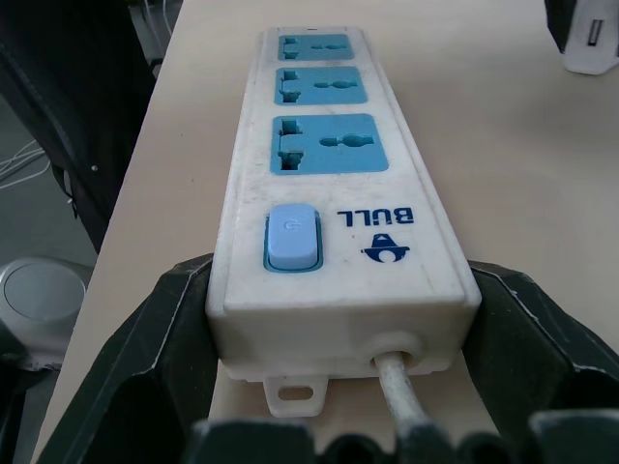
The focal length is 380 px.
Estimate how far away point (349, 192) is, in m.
0.096
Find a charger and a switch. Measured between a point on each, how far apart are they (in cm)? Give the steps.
Charger: pixel (590, 43), depth ≈ 19.1 cm
Switch: pixel (291, 238), depth ≈ 8.1 cm
Offset across the image ≈ 17.8 cm
Depth offset = 19.1 − 8.1 = 11.0 cm
Distance = √(offset across the image² + depth offset²) = √(17.8² + 11.0²) = 20.9 cm
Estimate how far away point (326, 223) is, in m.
0.088
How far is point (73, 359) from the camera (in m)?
0.107
